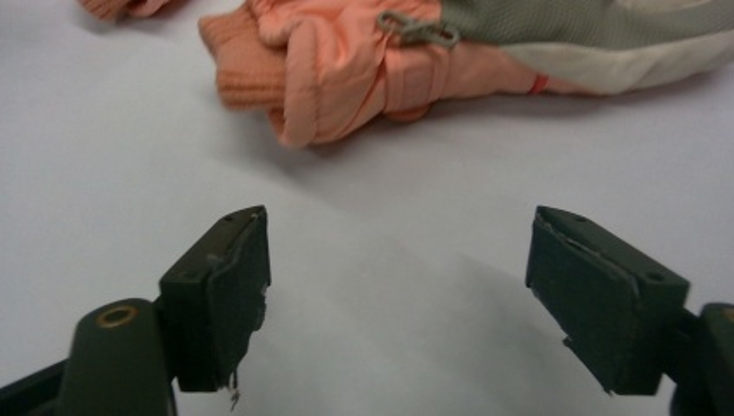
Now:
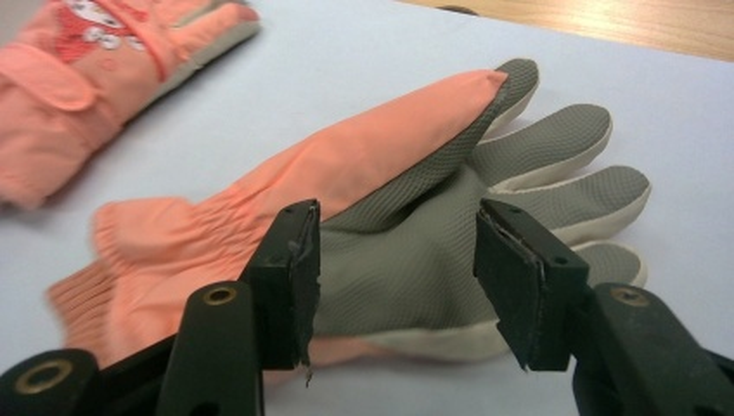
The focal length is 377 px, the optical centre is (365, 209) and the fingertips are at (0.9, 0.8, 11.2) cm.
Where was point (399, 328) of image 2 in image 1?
[547, 40]
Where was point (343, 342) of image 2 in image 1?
[483, 49]
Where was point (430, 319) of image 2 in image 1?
[575, 31]
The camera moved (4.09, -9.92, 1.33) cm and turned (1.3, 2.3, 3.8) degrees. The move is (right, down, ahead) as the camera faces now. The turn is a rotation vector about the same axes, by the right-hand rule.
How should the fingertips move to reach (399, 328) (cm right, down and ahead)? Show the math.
Same point in image 1: (547, 40)
Lens distortion: small
Corrected for the turn = (547, 40) rotated by (-1.3, -2.3, -3.8) degrees = (516, 42)
Disparity in y = 42 - 328 = -286 px
Pixels from centre = 42 - 209 = -167 px
Depth = (focal length * move down - pixels from centre * move ahead) / disparity = (377 * (-9.92) - (-167) * 1.33) / (-286) = (-3739.84 - (-222.11)) / (-286) = -3517.73 / (-286) = 12.3 cm
Right of the camera = (x - centre x) * depth / focal length = (399 - 365) * 12.3 / 377 = 1.1 cm
Down from the camera = (y - centre y) * depth / focal length = (328 - 209) * 12.3 / 377 = 3.9 cm
From the fingertips = (right, down, depth) - fingertips = (1.1, 3.9, 12.3) - (0.9, 0.8, 11.2) = (0.2, 3.1, 1.1) cm
Between the fingers? no
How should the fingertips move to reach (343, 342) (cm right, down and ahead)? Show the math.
Same point in image 1: (483, 49)
Lens distortion: small
Corrected for the turn = (483, 49) rotated by (-1.3, -2.3, -3.8) degrees = (455, 54)
Disparity in y = 54 - 342 = -288 px
Pixels from centre = 54 - 209 = -155 px
Depth = (focal length * move down - pixels from centre * move ahead) / disparity = (377 * (-9.92) - (-155) * 1.33) / (-288) = (-3739.84 - (-206.15)) / (-288) = -3533.69 / (-288) = 12.3 cm
Right of the camera = (x - centre x) * depth / focal length = (343 - 365) * 12.3 / 377 = -0.7 cm
Down from the camera = (y - centre y) * depth / focal length = (342 - 209) * 12.3 / 377 = 4.3 cm
From the fingertips = (right, down, depth) - fingertips = (-0.7, 4.3, 12.3) - (0.9, 0.8, 11.2) = (-1.6, 3.5, 1.1) cm
Between the fingers? no
